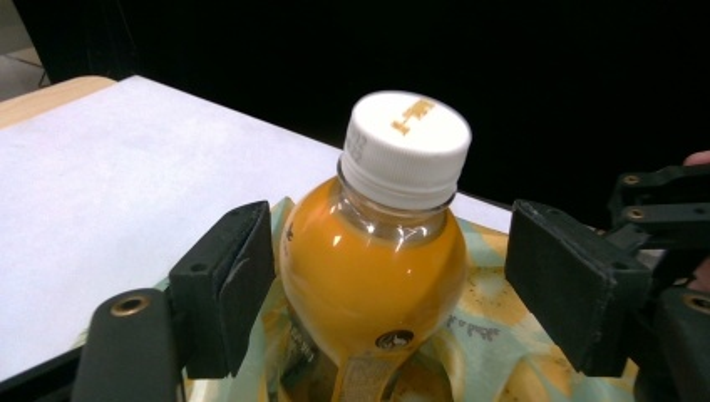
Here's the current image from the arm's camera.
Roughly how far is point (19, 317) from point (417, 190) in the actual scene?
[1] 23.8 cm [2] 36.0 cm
[1] 23.8 cm
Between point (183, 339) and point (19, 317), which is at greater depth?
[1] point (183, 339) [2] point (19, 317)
[2] point (19, 317)
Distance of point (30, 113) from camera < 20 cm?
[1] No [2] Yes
[1] No
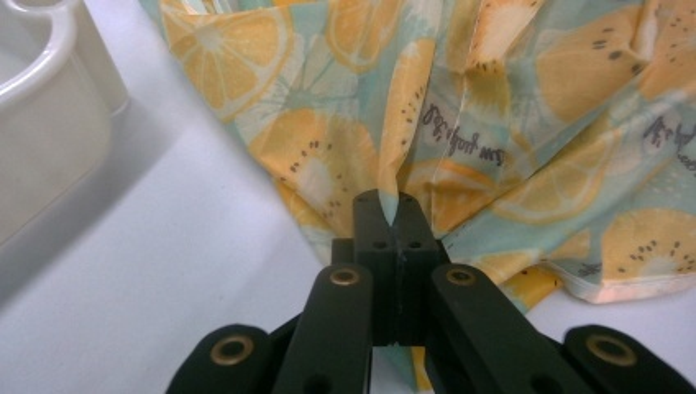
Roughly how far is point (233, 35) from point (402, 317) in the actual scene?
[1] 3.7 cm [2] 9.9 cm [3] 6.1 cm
[2] 9.9 cm
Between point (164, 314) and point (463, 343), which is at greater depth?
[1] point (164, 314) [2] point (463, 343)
[1] point (164, 314)
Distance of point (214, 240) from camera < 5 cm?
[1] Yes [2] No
[2] No
